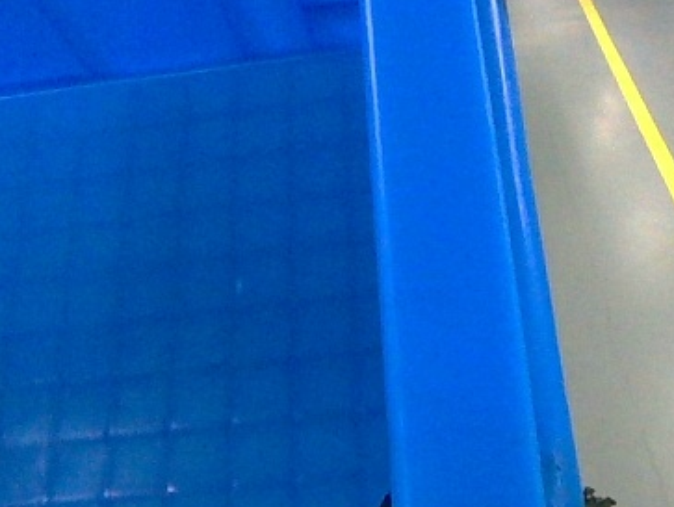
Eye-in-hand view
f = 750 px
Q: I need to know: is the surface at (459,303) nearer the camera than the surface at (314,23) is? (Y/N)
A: Y
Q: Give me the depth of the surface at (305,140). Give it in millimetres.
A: 286 millimetres
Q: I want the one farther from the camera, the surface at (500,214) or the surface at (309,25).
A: the surface at (309,25)
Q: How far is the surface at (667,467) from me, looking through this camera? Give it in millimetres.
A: 1242 millimetres
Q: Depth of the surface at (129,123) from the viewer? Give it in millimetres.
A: 296 millimetres
